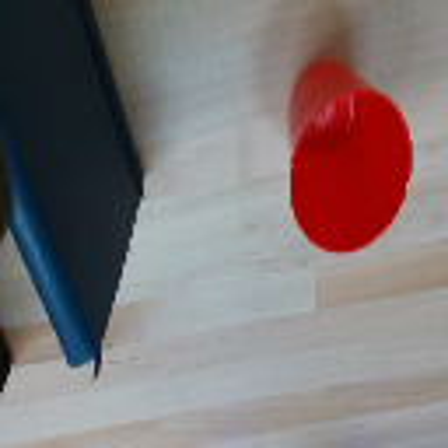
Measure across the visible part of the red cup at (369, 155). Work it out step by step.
Actual size ≈ 8.3 cm
Endpoints: (292, 155), (411, 155)
Apparent size = 411 − 292 = 119 px
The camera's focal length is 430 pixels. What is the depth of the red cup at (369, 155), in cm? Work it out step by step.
Depth = focal length × actual size ÷ apparent size = 430 × 8.3 ÷ 119 = 30.0 cm
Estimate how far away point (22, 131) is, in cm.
19.2
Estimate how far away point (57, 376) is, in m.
0.411
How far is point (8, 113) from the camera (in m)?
0.183
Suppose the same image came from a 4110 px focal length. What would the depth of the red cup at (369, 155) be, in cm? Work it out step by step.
Depth = focal length × actual size ÷ apparent size = 4110 × 8.3 ÷ 119 = 286.7 cm
